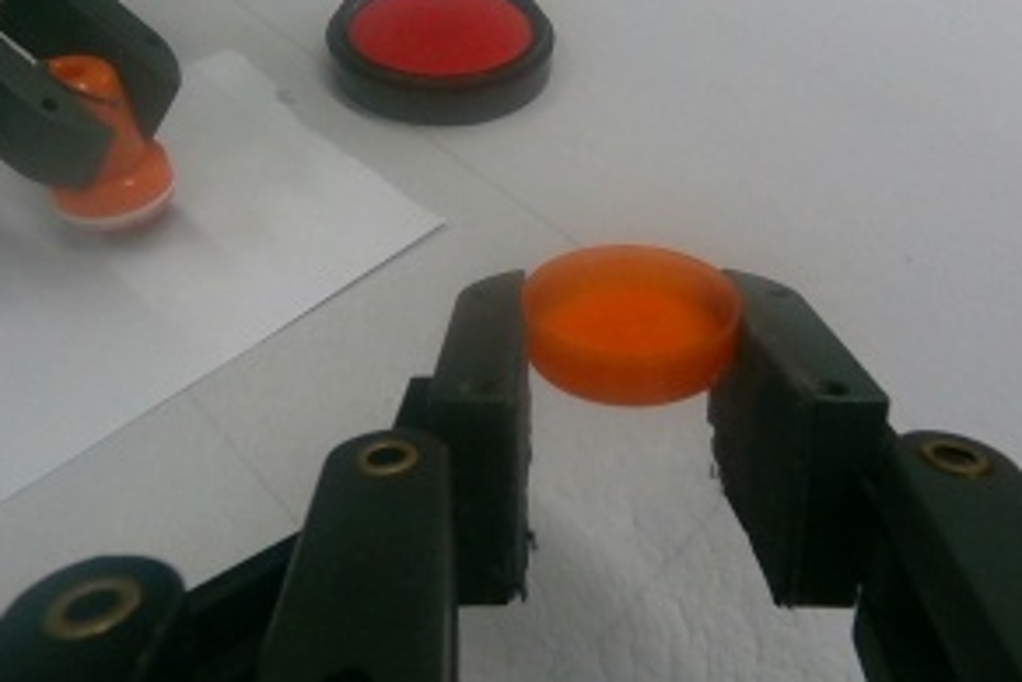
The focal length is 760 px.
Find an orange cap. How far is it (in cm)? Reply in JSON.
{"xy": [127, 197], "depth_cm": 16.8}
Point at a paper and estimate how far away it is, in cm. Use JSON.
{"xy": [12, 330], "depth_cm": 16.2}
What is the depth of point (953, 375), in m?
0.17
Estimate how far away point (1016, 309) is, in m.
0.19
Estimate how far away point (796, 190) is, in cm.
21.2
